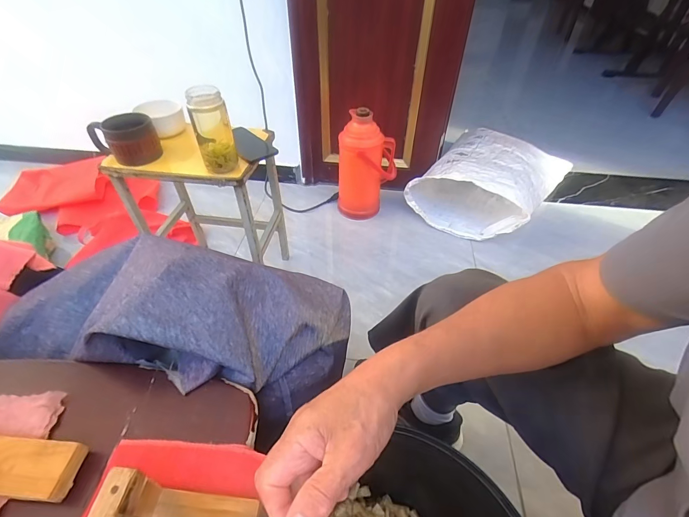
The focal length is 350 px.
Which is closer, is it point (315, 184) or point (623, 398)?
point (623, 398)

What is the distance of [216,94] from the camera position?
620mm

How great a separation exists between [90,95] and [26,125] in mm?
340

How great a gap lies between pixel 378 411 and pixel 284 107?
45.85 inches

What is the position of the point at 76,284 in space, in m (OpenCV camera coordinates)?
(-0.423, 0.040, 0.548)

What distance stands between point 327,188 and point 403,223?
371mm

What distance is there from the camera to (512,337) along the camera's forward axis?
0.309m

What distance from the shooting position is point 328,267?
3.708 ft

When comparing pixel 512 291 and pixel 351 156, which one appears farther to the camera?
pixel 351 156

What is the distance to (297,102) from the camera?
1198 millimetres

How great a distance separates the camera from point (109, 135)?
0.681 m

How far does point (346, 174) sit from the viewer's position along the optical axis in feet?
3.947

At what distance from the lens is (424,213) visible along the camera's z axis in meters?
1.334

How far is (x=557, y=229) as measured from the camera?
1.319 metres

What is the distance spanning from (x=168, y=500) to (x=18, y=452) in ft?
0.504

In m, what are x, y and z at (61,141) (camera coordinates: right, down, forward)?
(-1.274, -0.529, 1.563)

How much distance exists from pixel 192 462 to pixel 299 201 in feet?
3.811

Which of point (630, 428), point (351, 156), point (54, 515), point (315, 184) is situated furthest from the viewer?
point (315, 184)

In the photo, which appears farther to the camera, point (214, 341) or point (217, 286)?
point (217, 286)

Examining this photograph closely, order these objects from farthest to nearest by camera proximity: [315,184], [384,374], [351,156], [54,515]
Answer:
[315,184], [351,156], [54,515], [384,374]

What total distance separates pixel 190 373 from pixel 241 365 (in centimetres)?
6.3

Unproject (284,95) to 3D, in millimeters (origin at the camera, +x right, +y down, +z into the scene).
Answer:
(-200, -547, 1165)

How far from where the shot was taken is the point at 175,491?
305 mm
